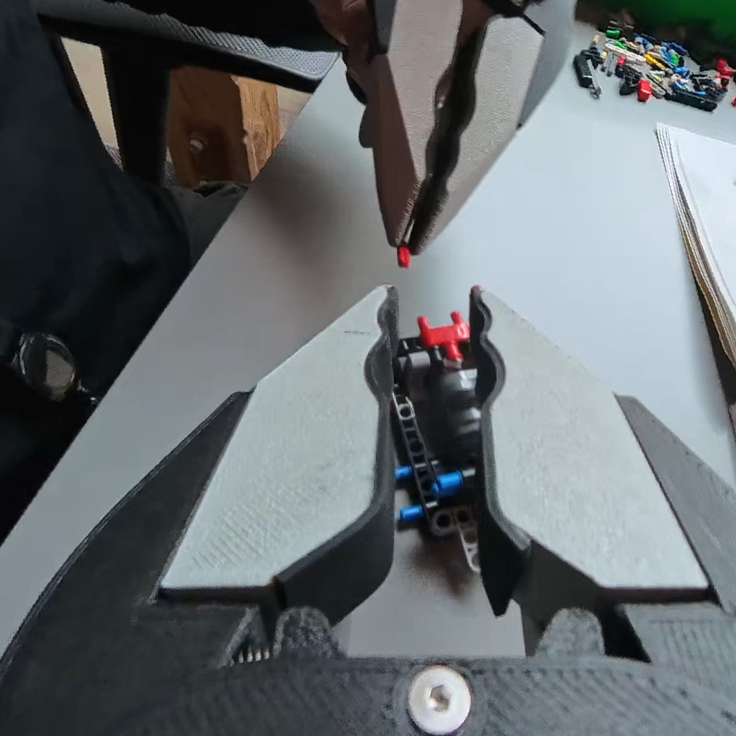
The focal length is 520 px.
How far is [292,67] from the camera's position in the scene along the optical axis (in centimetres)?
38.7

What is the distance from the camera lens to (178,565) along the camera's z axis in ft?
0.232

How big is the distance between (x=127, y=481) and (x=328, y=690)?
17.8 cm

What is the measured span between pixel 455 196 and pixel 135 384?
151 mm

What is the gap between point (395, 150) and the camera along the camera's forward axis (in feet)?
0.591

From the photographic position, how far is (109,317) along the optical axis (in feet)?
0.946

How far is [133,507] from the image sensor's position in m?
0.079

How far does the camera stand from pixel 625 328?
266mm

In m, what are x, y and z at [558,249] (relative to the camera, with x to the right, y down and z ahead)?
(0.115, -0.072, 0.295)

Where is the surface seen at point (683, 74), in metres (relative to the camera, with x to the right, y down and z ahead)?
(0.283, -0.264, 0.419)

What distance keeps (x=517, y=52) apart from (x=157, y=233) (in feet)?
0.840

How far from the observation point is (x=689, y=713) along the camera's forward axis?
0.154 ft

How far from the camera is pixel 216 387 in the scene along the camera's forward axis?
0.765ft

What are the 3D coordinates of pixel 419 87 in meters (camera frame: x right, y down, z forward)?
(0.019, -0.099, 0.177)

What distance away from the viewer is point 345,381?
99 mm
